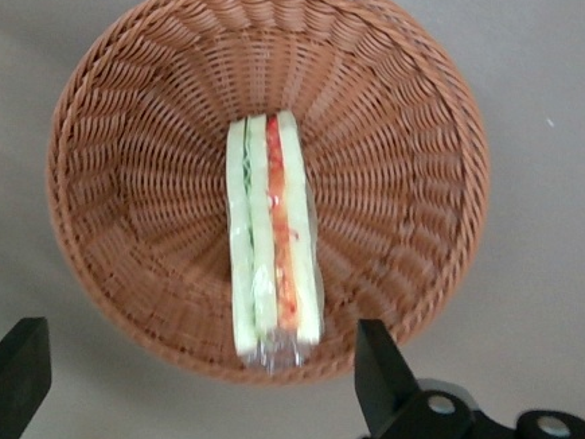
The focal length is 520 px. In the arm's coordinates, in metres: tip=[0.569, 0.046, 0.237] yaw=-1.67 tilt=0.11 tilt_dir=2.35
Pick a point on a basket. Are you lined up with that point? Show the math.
Basket: pixel (229, 45)
Going straight down, the gripper lands at: (244, 171)
Offset right in the image ≈ -0.013 m
Offset up in the image ≈ 0.077 m
Image right, in the arm's axes = (cos(yaw), sin(yaw)) = (cos(-1.67), sin(-1.67)) = (-0.099, -0.995)
Image up, in the arm's axes = (-sin(yaw), cos(yaw)) = (0.995, -0.099)
Move = offset right · image right + offset up · image up = -0.013 · (-0.099, -0.995) + 0.077 · (0.995, -0.099) = (0.078, 0.005) m
Goal = tip + move = (0.569, 0.046) + (0.078, 0.005) = (0.647, 0.051) m
Length of the move = √(0.078² + 0.005²) = 0.078 m
Lined up (within 0.02 m)? 0.078 ≥ 0.02, so no
